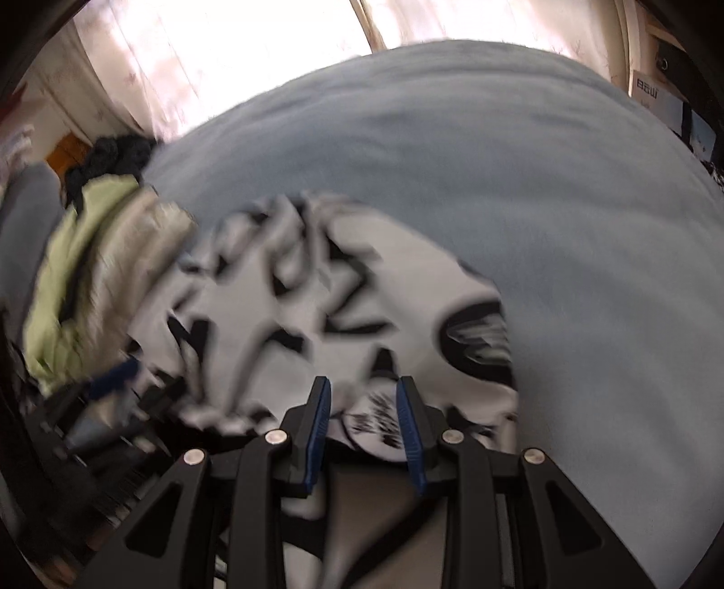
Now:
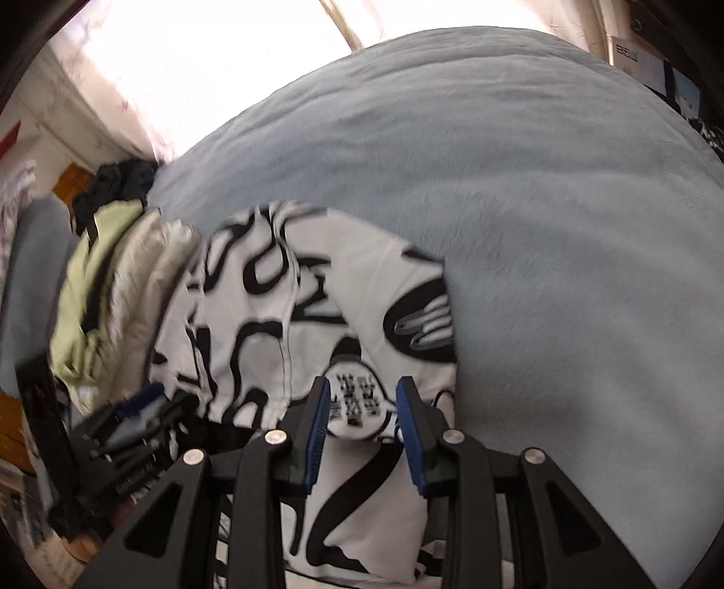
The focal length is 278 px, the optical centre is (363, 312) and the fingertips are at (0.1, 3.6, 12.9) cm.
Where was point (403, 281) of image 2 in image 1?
[456, 295]
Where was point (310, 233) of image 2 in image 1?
[349, 231]
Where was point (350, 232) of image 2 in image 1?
[395, 236]
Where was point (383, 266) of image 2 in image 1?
[432, 277]
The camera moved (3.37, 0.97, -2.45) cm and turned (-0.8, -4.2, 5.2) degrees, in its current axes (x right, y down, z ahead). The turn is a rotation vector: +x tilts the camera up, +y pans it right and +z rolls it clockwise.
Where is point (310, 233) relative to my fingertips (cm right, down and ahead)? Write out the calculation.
Match in image 1: (349, 231)
Lens distortion: small
With the camera's turn undone = (349, 231) rotated by (0.8, 4.2, -5.2) degrees = (362, 228)
Disparity in x = 362 - 310 = 52 px
Pixels from centre = 362 - 363 = -1 px
Depth = (focal length · move right - pixels from centre · move ahead) / disparity = (278 · 3.37 - (-1) · (-2.45)) / 52 = (936.86 - 2.45) / 52 = 934.41 / 52 = 18.0 cm
Right of the camera ≈ -3.6 cm
Down from the camera ≈ -5.3 cm
From the fingertips = (right, down, depth) - fingertips = (-3.6, -5.3, 18.0) - (0.1, 3.6, 12.9) = (-3.7, -8.9, 5.1) cm
Between the fingers? no
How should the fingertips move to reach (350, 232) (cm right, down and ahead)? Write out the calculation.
Match in image 1: (395, 236)
Lens distortion: small
With the camera's turn undone = (395, 236) rotated by (0.8, 4.2, -5.2) degrees = (409, 227)
Disparity in x = 409 - 350 = 59 px
Pixels from centre = 409 - 363 = 46 px
Depth = (focal length · move right - pixels from centre · move ahead) / disparity = (278 · 3.37 - 46 · (-2.45)) / 59 = (936.86 - (-112.7)) / 59 = 1049.56 / 59 = 17.8 cm
Right of the camera ≈ -0.8 cm
Down from the camera ≈ -5.3 cm
From the fingertips = (right, down, depth) - fingertips = (-0.8, -5.3, 17.8) - (0.1, 3.6, 12.9) = (-0.9, -8.9, 4.9) cm
Between the fingers? no
